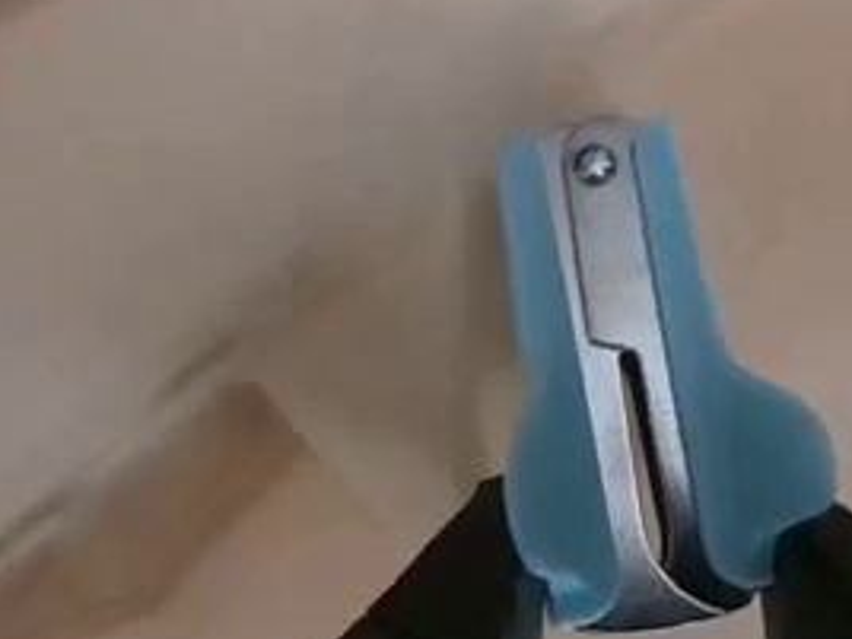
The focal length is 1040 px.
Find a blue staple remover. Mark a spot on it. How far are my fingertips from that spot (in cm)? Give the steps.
Where the fingertips would meet: pixel (660, 522), depth: about 10.9 cm
Blue staple remover: pixel (669, 456), depth: about 10.4 cm
Forward = object depth - fingertip depth = 10.4 - 10.9 = -0.5 cm
Right of the fingertips: about 0.0 cm
Down from the fingertips: about -0.7 cm
Total distance = sqrt(forward^2 + right^2 + down^2) = sqrt((-0.5)^2 + 0.0^2 + (-0.7)^2) = 0.9 cm
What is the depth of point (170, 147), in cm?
10.8
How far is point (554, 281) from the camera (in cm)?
10.9
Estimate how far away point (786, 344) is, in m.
0.13
